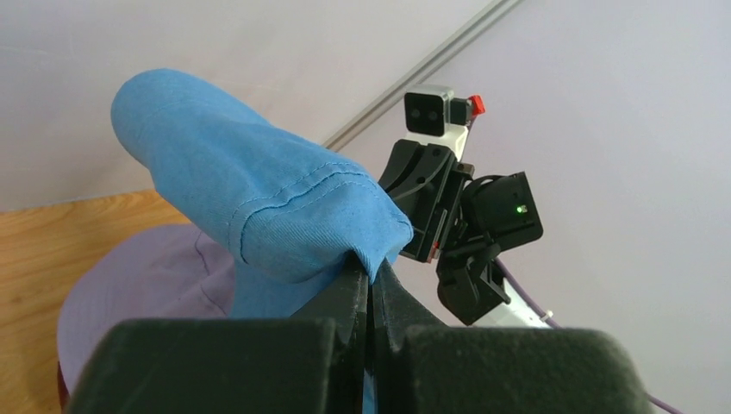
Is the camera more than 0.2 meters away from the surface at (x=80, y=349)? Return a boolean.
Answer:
true
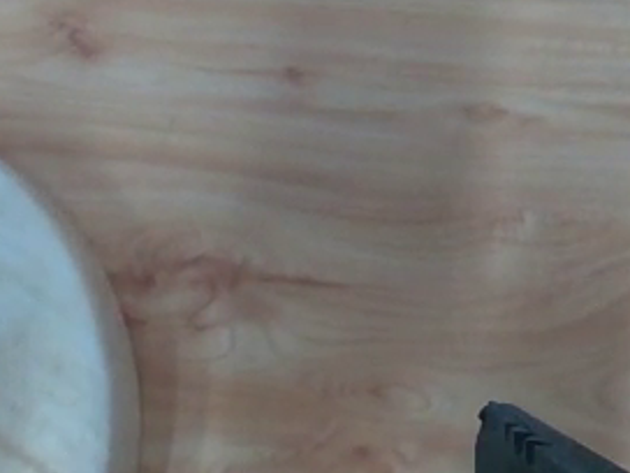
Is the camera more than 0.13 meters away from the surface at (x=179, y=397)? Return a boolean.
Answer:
true
